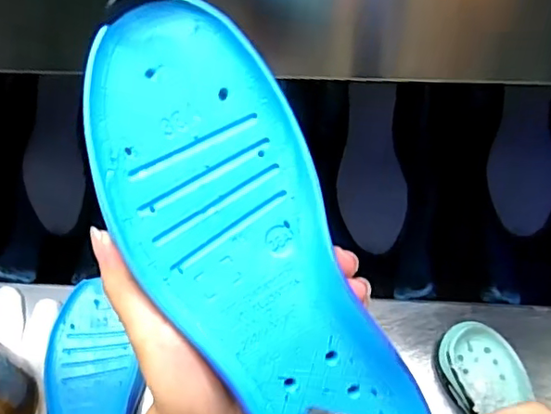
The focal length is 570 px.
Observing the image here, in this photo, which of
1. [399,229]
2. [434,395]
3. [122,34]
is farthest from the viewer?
[399,229]

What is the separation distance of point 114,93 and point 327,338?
0.482ft

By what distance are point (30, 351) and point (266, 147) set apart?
420mm

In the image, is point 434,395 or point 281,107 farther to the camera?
point 434,395

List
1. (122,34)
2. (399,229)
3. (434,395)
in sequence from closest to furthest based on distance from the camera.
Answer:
(122,34), (434,395), (399,229)

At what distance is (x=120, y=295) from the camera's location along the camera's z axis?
0.258 metres

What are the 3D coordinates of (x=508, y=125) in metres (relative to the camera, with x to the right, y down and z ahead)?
(0.268, -0.089, 0.679)

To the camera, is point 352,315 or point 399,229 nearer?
point 352,315

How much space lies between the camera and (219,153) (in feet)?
0.879

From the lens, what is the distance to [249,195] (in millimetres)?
271

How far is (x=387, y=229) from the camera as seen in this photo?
2.165ft

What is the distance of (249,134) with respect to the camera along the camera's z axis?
0.269m

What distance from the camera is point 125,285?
257 mm

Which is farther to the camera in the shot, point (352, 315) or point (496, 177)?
point (496, 177)

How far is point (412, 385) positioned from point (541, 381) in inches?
13.09

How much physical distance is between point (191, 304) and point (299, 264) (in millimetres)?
54

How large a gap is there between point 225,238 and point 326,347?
0.072 metres

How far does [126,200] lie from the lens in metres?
0.258

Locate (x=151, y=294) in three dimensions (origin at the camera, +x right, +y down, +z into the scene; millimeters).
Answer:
(-57, 41, 259)

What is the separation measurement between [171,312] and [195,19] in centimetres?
12.8

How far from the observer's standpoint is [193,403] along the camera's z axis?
25.6cm

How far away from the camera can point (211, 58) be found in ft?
0.856

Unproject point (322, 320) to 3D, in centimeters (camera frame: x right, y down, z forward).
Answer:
(2.3, 5.6, 27.1)
